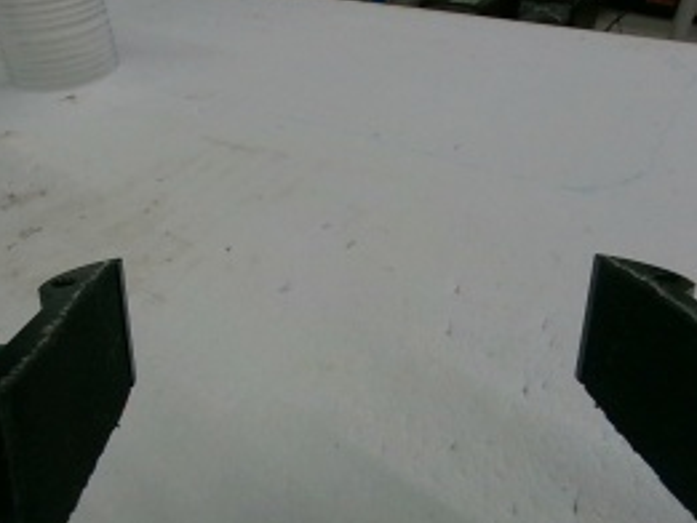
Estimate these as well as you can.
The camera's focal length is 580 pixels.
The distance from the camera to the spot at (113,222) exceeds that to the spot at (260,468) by 0.084 m.
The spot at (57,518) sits 0.069 m from the camera.
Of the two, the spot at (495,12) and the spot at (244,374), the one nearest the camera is the spot at (244,374).
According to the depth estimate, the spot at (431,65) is 0.351 m from the camera.
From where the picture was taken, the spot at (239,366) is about 0.166 m away.
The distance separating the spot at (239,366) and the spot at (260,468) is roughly 0.034 m.
